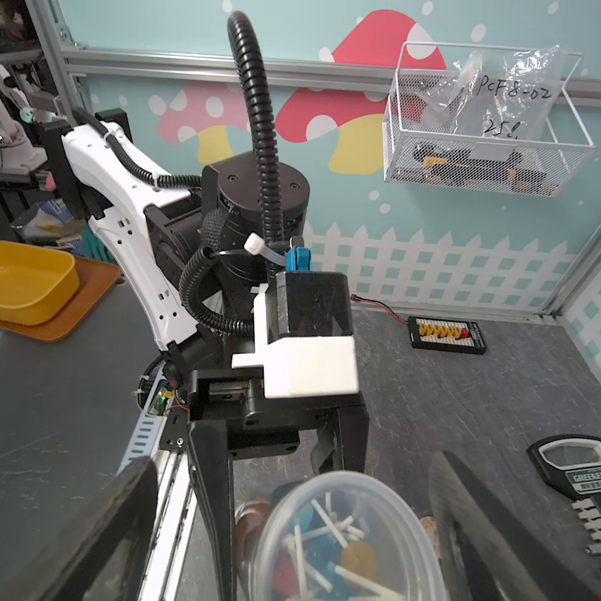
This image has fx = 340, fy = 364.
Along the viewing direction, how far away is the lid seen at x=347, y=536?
11.2 centimetres
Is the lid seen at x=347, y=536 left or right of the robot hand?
Right
